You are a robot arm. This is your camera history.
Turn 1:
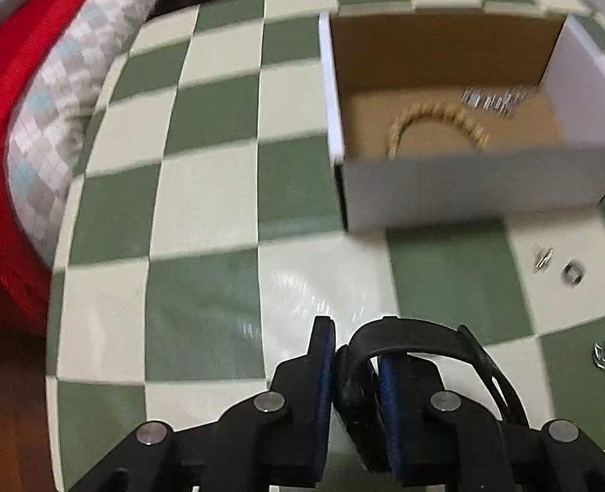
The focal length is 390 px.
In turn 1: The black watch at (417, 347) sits 9.8 centimeters from the camera.
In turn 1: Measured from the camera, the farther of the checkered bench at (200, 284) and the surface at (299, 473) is the checkered bench at (200, 284).
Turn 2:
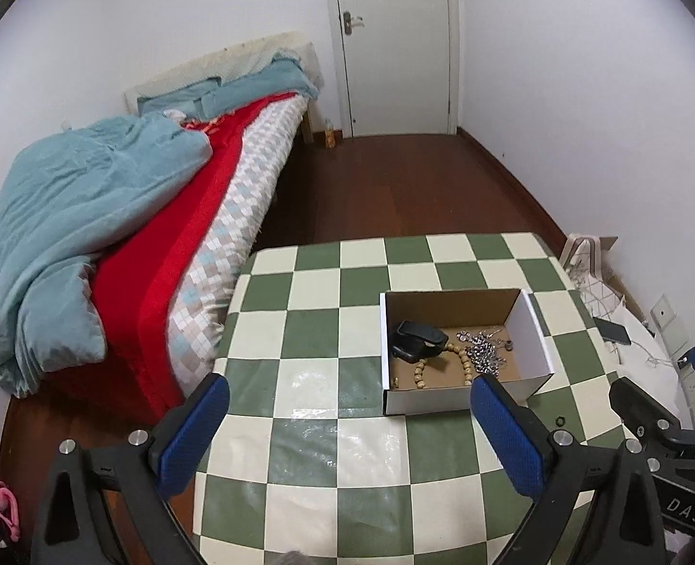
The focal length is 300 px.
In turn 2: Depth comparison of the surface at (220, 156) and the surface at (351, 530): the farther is the surface at (220, 156).
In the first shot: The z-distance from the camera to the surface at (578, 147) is 15.1 centimeters.
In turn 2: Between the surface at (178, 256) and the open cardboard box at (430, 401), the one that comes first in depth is the open cardboard box at (430, 401).
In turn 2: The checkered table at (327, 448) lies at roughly 28.1 centimeters from the camera.
